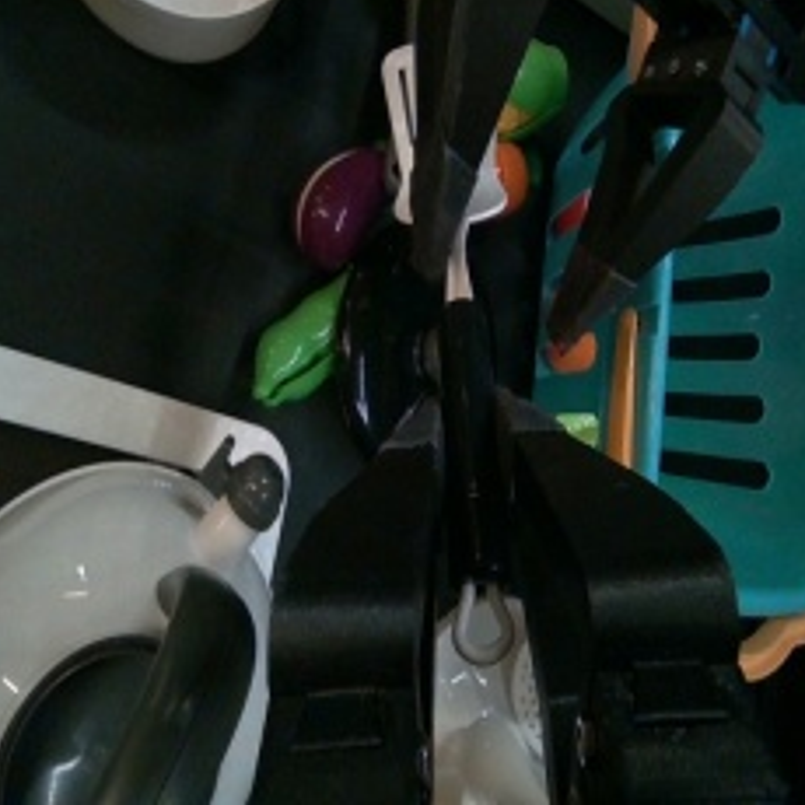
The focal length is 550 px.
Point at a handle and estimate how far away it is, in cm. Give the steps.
Pixel: (173, 750)
Opposite edges: (149, 686), (239, 714)
Span in pixels = sqrt((239 - 149)^2 + (714 - 686)^2) = 94 px
Actual span ≈ 2.2 cm
Depth = focal length * actual span / span in pixels = 550 * 2.2 / 94 = 12.9 cm
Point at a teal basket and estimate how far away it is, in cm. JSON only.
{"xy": [750, 383], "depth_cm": 37.3}
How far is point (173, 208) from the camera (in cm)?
25.9
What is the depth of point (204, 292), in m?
0.264
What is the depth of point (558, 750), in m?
0.100
